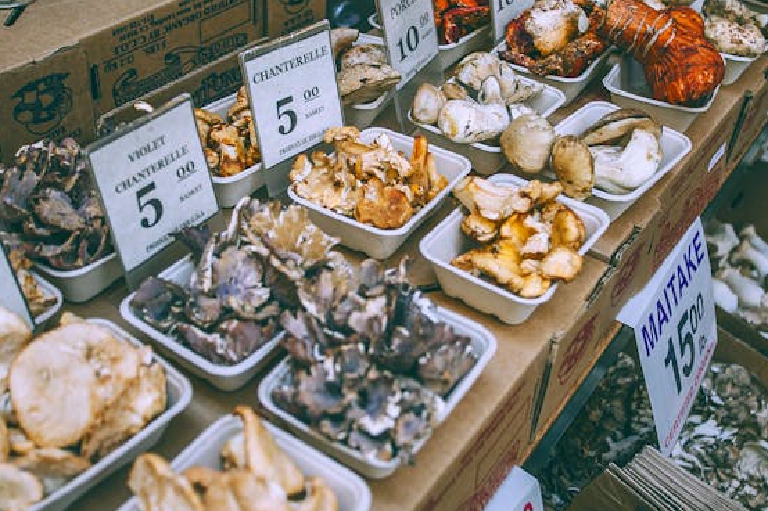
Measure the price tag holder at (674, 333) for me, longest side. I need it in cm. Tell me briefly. 21.5 centimeters or so.
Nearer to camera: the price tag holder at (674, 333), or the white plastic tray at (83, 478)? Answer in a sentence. That's the white plastic tray.
